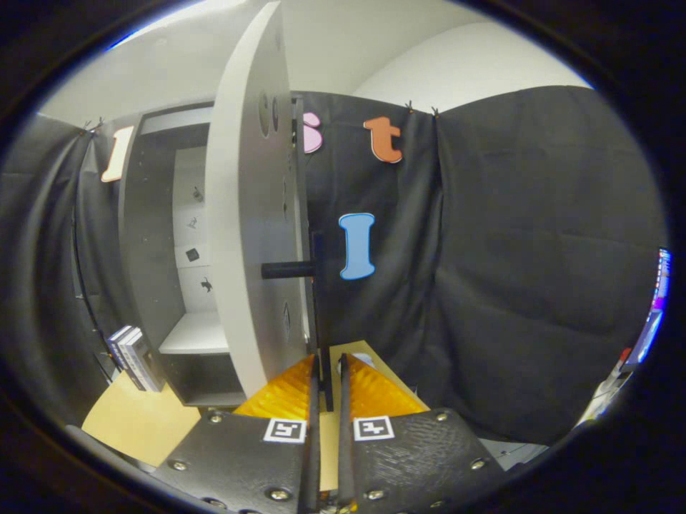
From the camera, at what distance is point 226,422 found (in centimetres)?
5.5

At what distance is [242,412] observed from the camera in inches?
2.61

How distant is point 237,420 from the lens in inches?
2.23

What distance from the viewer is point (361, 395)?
8.5 centimetres

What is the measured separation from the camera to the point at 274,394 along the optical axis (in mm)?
83

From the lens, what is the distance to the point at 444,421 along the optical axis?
56mm
